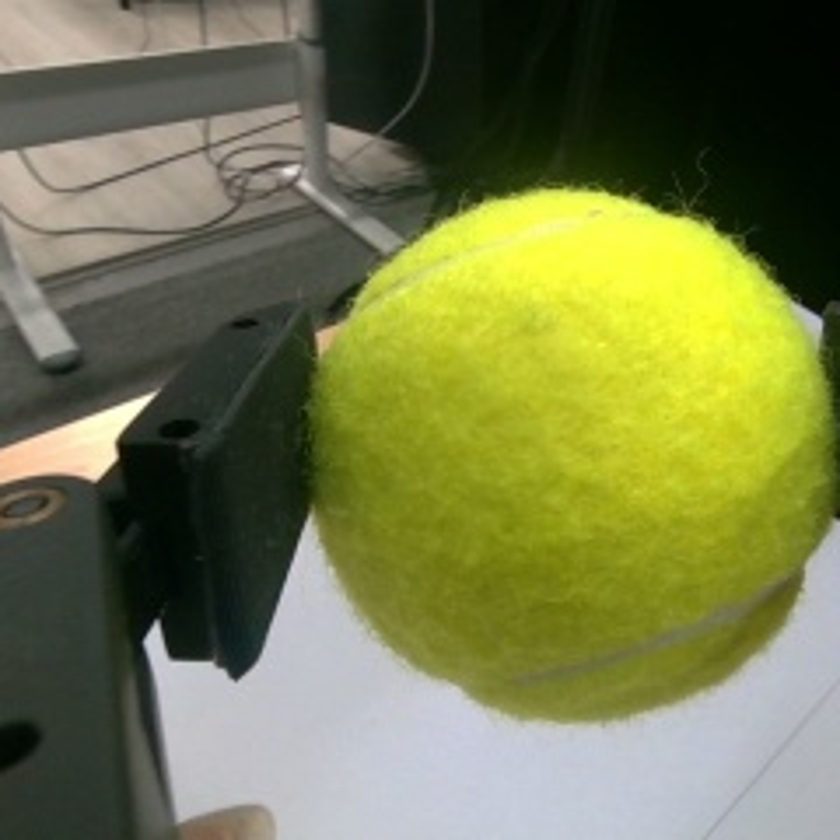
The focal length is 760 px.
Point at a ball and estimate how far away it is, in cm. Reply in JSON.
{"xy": [572, 449], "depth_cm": 8.6}
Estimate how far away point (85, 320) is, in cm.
156.5
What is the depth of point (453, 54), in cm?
180.5
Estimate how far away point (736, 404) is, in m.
0.090
